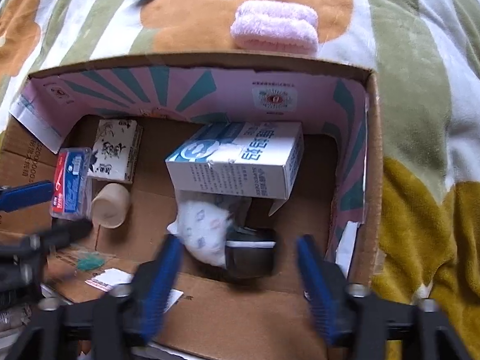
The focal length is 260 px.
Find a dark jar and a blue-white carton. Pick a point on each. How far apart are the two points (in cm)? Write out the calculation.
Dark jar: at (251, 253), depth ≈ 15.8 cm
Blue-white carton: at (237, 159), depth ≈ 14.7 cm
Difference in the image plane ≈ 5.9 cm
Depth difference = 15.8 - 14.7 = 1.1 cm
Distance = √(difference in the image plane² + depth difference²) = √(5.9² + 1.1²) = 6.0 cm
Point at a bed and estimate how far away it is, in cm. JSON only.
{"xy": [423, 60], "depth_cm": 16.9}
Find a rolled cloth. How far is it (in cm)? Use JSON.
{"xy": [206, 230], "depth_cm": 17.1}
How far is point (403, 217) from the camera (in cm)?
17.3
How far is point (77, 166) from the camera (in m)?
0.20
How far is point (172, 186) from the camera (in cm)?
21.6
